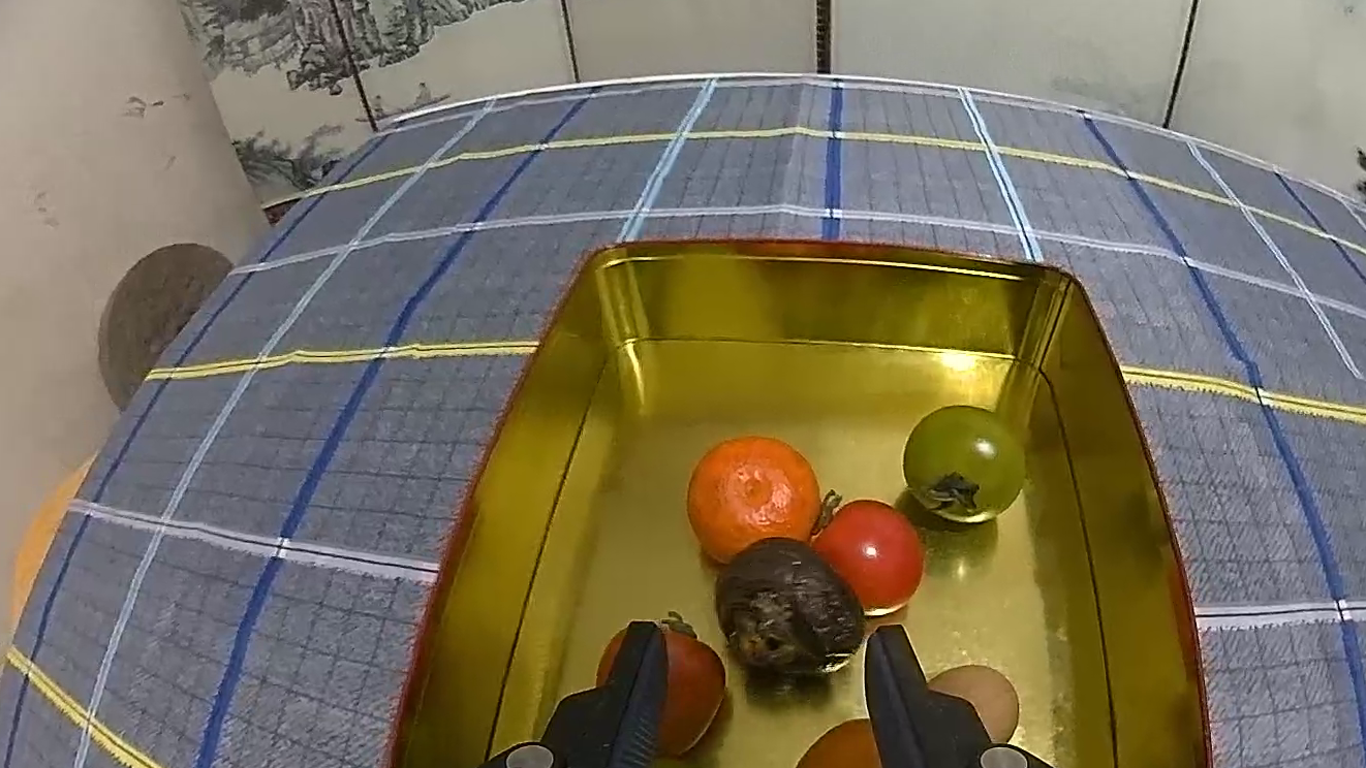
Turning the image 90 degrees counterclockwise, in which half would the glossy gold metal tin seen at (1122, 438) land, top or bottom?
top

To slide the glossy gold metal tin seen at (1122, 438) away from the centre of the photo, which side of it should you push on, left or right?
left

